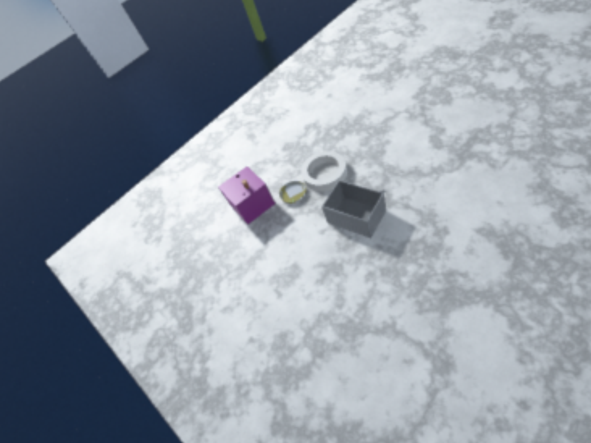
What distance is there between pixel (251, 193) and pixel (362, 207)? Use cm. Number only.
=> 24.2
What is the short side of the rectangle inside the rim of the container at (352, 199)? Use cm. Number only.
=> 7.1
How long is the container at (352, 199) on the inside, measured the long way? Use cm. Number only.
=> 10.0
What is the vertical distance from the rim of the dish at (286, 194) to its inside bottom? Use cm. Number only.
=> 0.9
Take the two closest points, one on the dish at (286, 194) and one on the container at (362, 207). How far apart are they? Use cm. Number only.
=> 8.3
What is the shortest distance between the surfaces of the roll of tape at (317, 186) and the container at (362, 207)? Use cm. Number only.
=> 3.6
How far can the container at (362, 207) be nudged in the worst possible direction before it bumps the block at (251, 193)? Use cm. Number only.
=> 14.2
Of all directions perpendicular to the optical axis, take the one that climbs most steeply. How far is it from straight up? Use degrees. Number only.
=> 51
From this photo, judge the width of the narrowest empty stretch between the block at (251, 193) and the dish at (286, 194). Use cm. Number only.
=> 1.3
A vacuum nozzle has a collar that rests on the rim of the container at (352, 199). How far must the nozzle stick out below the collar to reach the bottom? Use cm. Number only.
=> 5.7
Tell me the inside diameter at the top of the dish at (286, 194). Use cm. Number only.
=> 6.1
